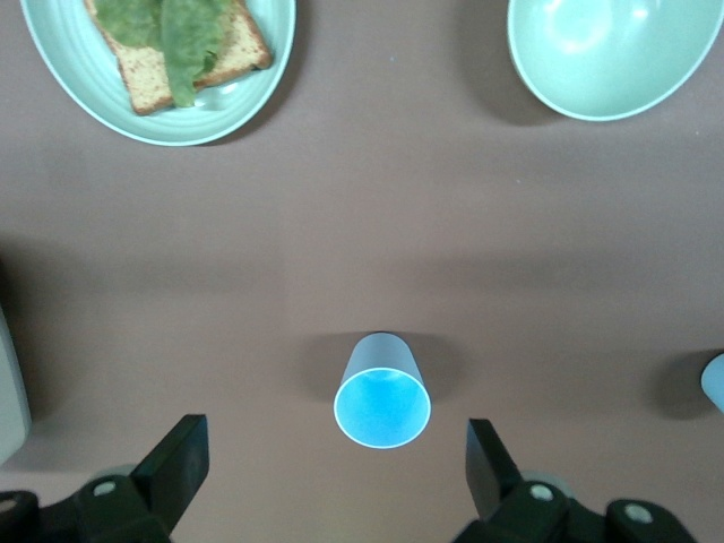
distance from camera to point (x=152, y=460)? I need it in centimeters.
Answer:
11.9 centimeters
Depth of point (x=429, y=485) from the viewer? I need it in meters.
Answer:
0.480 meters
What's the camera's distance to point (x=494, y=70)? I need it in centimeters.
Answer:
34.0 centimeters
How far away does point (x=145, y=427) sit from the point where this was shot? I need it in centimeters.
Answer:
46.8 centimeters
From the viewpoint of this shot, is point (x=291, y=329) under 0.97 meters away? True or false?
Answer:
true
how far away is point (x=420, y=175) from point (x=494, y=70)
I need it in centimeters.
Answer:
9.8 centimeters
